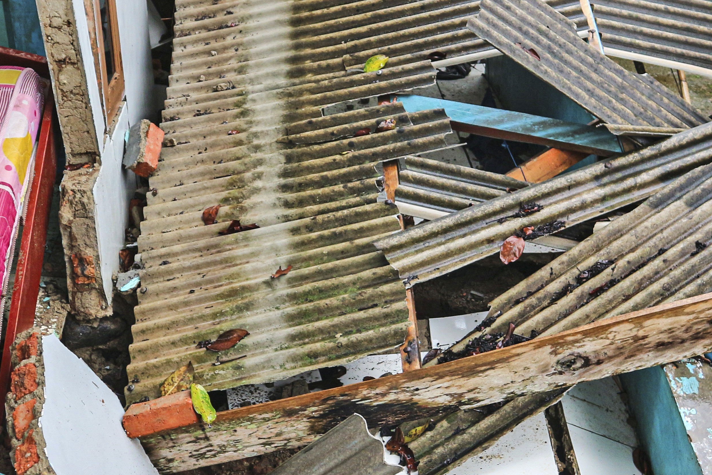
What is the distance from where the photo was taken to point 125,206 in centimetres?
500

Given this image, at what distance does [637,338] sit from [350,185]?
1.53 metres

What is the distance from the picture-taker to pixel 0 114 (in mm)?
4244

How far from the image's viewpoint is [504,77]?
5.77 m

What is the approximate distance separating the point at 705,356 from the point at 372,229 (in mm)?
1684

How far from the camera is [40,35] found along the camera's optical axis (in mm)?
5796

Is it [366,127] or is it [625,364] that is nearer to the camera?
[625,364]

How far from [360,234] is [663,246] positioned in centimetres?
137

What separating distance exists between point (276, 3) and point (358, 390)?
2.53m

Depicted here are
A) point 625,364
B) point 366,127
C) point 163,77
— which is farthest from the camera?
point 163,77

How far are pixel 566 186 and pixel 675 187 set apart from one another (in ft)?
1.62

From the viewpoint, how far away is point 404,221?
14.9 feet

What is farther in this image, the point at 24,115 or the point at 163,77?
the point at 163,77

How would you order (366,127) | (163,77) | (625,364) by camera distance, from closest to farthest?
(625,364) < (366,127) < (163,77)

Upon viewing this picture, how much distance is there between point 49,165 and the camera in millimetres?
4572

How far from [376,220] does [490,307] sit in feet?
2.37

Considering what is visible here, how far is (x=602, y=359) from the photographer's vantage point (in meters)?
3.76

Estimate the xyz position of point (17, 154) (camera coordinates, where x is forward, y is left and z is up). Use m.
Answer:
(4.21, 1.67, 0.41)

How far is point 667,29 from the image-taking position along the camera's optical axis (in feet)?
15.4

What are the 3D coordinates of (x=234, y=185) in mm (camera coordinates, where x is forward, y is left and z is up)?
(4530, 645, 280)

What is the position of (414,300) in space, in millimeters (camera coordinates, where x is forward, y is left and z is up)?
(4765, -318, -338)

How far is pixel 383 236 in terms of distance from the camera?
409 centimetres
